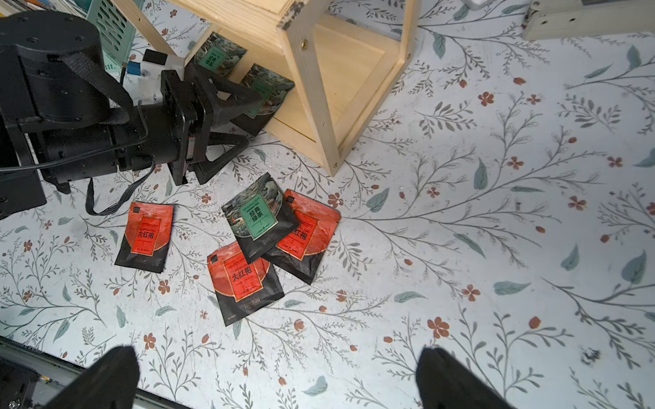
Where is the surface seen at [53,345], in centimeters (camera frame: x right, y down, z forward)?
(-38.6, 18.7, 37.5)

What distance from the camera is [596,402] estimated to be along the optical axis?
0.30 meters

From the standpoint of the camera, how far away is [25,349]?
377mm

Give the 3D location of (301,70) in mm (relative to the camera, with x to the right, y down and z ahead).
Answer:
(-18, -83, 196)

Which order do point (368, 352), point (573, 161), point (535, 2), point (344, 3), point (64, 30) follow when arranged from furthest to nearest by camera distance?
point (344, 3) > point (535, 2) > point (573, 161) > point (368, 352) > point (64, 30)

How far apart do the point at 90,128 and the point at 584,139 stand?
48.6 centimetres

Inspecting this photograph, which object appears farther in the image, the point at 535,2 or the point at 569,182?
the point at 535,2

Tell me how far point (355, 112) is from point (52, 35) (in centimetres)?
30.0

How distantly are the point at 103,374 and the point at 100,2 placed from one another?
0.61m

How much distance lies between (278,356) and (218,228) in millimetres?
166

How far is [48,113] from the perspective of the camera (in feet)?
0.64

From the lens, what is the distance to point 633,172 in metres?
0.34

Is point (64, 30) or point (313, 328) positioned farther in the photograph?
point (313, 328)

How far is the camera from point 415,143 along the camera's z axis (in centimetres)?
38.4

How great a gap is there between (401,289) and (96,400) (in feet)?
1.01

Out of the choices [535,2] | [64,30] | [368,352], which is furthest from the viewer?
[535,2]

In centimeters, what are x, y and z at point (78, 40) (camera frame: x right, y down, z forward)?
(-17.7, -10.9, 18.4)

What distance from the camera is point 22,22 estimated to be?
0.17 metres

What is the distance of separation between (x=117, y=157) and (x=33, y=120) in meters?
0.07

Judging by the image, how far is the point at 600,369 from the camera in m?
0.31

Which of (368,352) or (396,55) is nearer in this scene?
(368,352)

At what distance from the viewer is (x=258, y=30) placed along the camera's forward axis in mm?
188

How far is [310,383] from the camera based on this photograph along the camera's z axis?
1.077 feet
